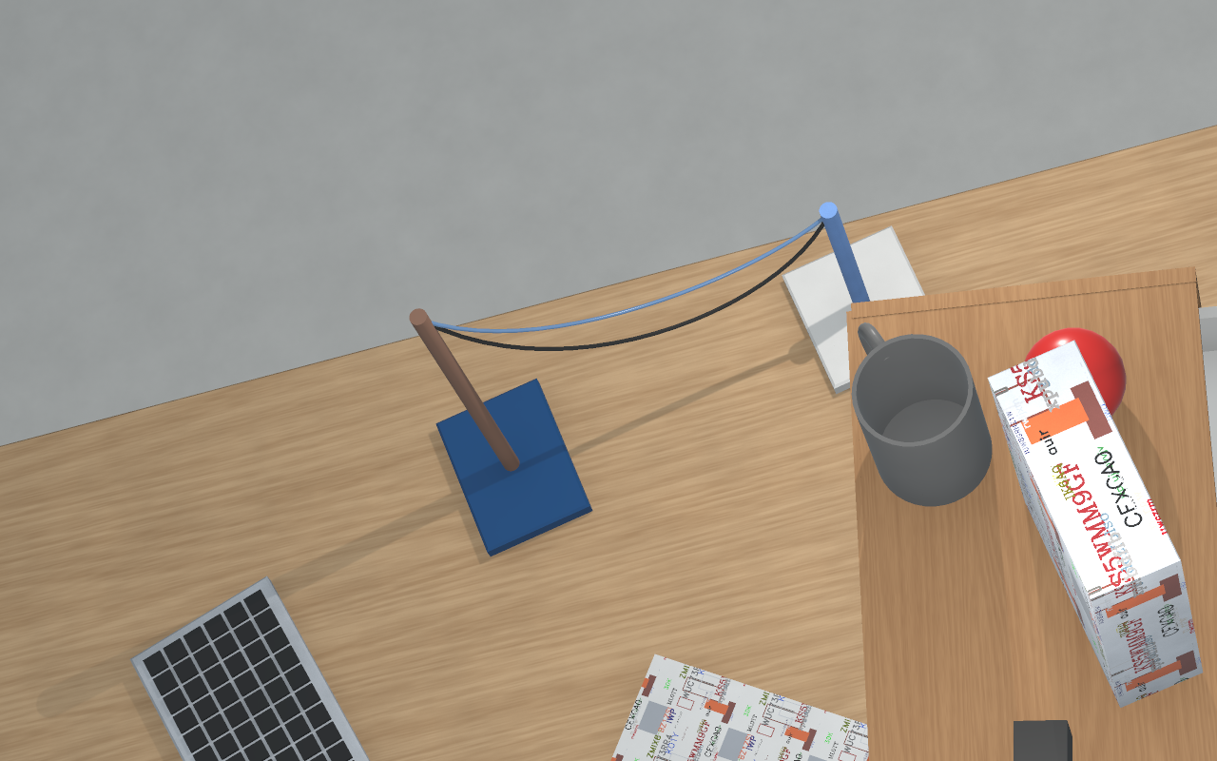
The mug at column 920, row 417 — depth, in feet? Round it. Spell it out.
Eight feet.
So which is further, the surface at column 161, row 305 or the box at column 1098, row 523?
The surface at column 161, row 305.
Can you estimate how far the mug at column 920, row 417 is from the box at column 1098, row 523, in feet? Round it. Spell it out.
One foot.
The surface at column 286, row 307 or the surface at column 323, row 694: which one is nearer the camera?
The surface at column 323, row 694.
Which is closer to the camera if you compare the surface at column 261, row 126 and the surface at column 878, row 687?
The surface at column 878, row 687.
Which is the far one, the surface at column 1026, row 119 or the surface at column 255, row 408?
The surface at column 1026, row 119.
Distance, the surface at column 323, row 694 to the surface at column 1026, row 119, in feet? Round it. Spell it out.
Four feet.
